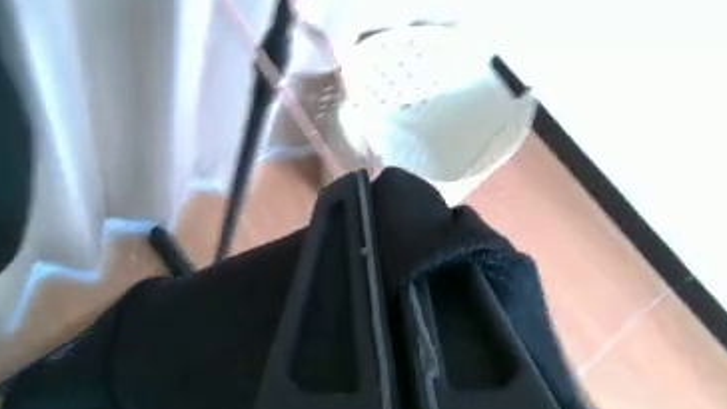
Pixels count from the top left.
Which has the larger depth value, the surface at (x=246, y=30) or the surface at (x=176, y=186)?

the surface at (x=176, y=186)

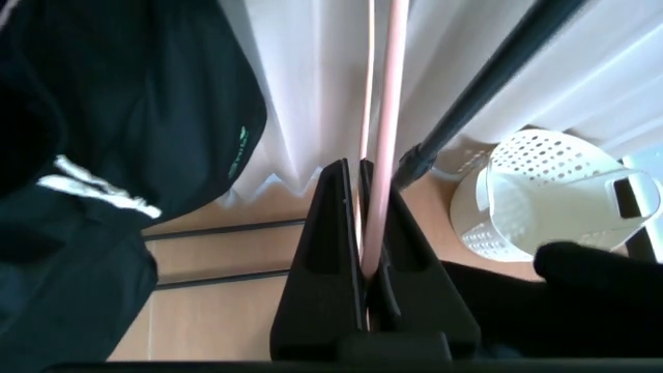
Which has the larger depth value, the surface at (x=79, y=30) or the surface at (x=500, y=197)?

the surface at (x=500, y=197)

